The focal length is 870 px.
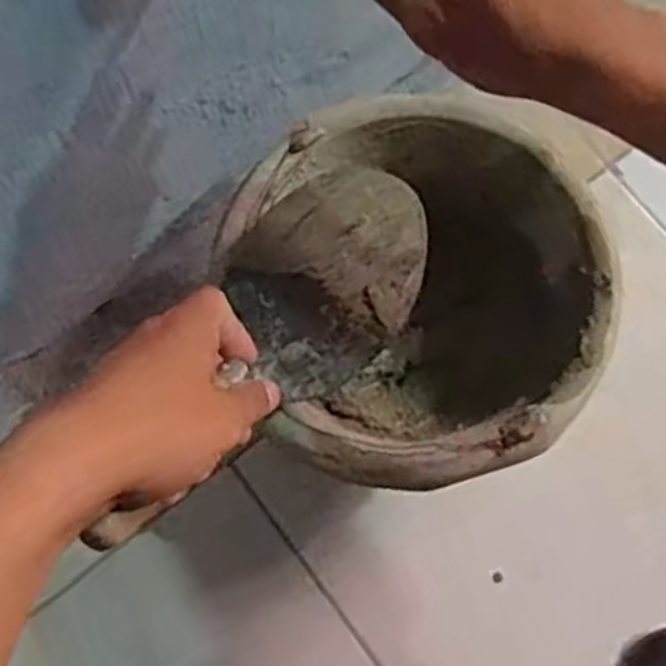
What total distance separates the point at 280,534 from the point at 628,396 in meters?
0.295

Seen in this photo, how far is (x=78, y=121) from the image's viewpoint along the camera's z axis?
486 mm

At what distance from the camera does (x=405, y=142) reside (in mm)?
638

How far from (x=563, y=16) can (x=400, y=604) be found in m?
0.475

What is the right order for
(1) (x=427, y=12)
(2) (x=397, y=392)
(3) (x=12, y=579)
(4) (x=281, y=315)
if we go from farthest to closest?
(2) (x=397, y=392) → (4) (x=281, y=315) → (1) (x=427, y=12) → (3) (x=12, y=579)

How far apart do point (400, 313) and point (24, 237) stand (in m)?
0.241

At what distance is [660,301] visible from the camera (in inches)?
27.60

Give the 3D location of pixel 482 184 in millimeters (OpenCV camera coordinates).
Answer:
(110, -110, 632)

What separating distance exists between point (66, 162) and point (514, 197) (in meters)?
0.310

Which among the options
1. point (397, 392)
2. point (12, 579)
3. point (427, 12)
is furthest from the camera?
point (397, 392)

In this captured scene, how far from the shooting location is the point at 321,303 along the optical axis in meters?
0.509

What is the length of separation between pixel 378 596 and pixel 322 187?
32.1cm

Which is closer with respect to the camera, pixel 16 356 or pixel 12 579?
pixel 12 579

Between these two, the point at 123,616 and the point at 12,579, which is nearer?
the point at 12,579

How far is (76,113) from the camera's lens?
18.82 inches

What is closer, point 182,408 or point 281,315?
point 182,408

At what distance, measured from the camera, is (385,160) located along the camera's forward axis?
0.644 meters

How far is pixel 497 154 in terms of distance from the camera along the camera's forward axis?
2.034 feet

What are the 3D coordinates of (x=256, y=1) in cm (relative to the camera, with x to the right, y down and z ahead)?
(-4.4, -19.0, 48.8)

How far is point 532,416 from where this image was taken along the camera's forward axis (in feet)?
1.764

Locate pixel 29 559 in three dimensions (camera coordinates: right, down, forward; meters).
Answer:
(-0.105, 0.078, 0.314)

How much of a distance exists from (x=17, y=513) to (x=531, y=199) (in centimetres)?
42.9

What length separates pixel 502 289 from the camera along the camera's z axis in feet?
2.124
